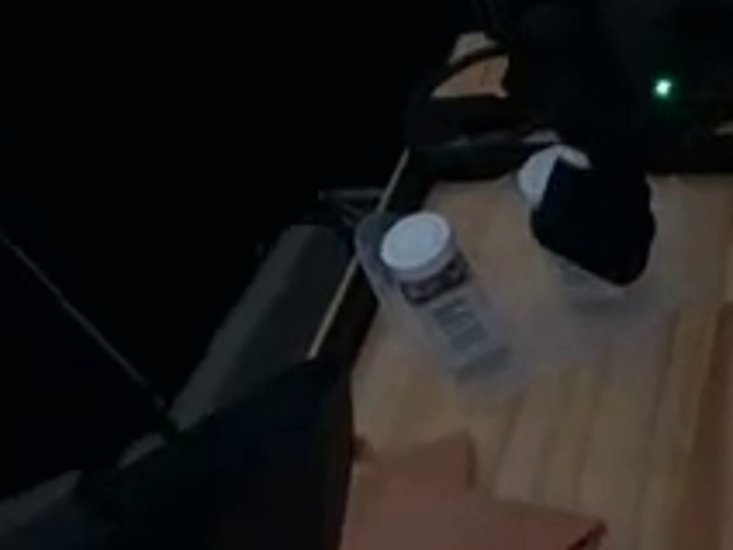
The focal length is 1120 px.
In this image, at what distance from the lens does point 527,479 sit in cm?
66.3

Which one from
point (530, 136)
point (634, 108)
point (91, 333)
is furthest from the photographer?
point (91, 333)

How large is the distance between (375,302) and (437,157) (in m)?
0.133

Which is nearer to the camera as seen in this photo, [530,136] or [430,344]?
[430,344]

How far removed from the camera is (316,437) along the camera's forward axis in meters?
0.094

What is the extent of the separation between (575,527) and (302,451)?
54.4 cm

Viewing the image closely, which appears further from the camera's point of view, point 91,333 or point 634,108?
point 91,333

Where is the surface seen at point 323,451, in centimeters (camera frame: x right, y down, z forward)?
(-0.3, 1.5, 9.7)

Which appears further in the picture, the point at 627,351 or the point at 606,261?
the point at 627,351

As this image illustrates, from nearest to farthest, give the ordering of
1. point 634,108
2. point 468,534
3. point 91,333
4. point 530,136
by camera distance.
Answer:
point 634,108
point 468,534
point 530,136
point 91,333

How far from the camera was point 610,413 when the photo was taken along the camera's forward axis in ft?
2.196

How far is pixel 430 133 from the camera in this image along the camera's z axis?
2.933ft

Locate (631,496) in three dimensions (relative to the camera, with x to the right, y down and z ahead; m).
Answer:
(0.151, 0.126, 0.626)

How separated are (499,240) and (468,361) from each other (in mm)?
124

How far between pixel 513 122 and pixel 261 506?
0.806 metres

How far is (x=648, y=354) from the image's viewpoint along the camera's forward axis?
0.684 m

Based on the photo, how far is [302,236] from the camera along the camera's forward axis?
225.2 centimetres

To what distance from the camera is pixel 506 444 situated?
687 millimetres

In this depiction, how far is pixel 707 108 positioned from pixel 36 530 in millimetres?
512

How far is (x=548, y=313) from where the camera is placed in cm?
74.3

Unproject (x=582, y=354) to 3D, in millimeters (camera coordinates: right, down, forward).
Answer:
(139, 51, 707)

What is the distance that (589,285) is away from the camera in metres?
0.728

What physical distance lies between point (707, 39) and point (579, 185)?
4.30 inches
